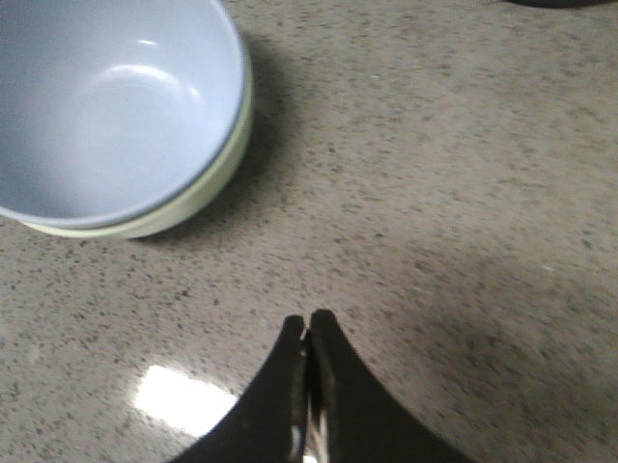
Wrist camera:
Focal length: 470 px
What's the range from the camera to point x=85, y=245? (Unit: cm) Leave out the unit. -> 26.5
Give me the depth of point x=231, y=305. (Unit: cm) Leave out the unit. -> 24.0
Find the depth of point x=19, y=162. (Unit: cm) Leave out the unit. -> 22.7
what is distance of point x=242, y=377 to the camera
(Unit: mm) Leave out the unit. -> 228
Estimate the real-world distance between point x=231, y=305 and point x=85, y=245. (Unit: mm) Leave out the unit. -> 92
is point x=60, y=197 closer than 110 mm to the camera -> No.
